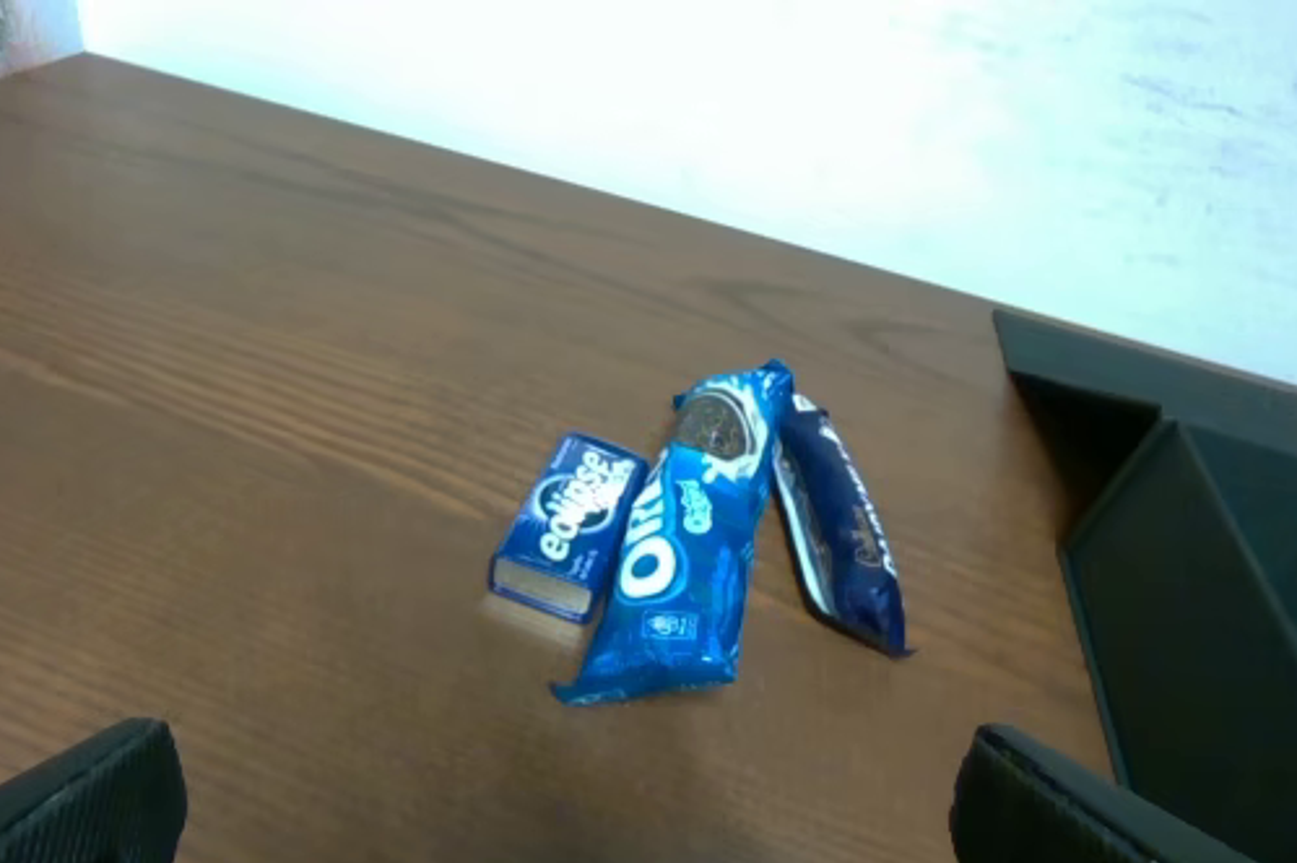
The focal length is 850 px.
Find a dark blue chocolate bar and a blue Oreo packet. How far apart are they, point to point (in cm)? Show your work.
Dark blue chocolate bar: at (552, 560), depth ≈ 29.2 cm
Blue Oreo packet: at (669, 632), depth ≈ 26.4 cm
Gap across the image ≈ 4.2 cm
Depth gap = 29.2 − 26.4 = 2.8 cm
Straight-line distance = √(gap across the image² + depth gap²) = √(4.2² + 2.8²) = 5.0 cm
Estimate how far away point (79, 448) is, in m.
0.327
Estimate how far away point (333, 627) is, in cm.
28.5
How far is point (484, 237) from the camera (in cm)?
51.7
